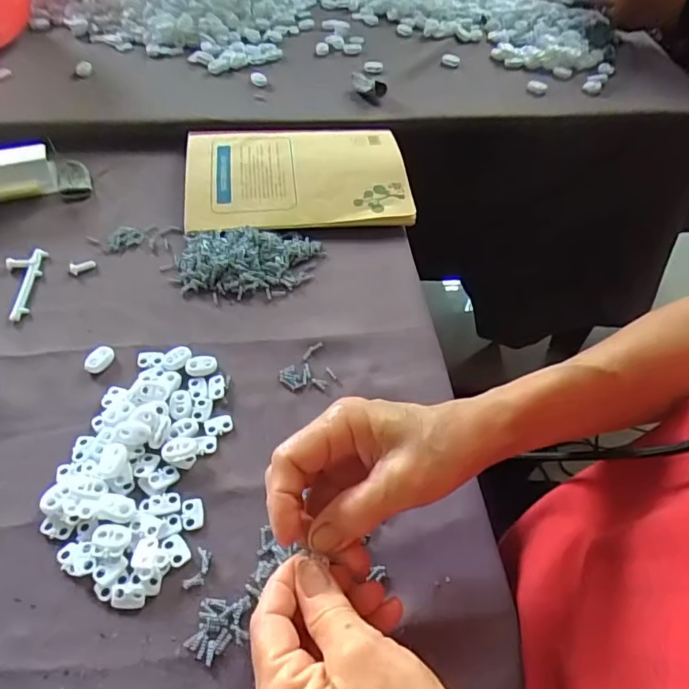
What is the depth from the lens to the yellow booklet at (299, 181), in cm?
51.9
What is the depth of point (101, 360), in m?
0.386
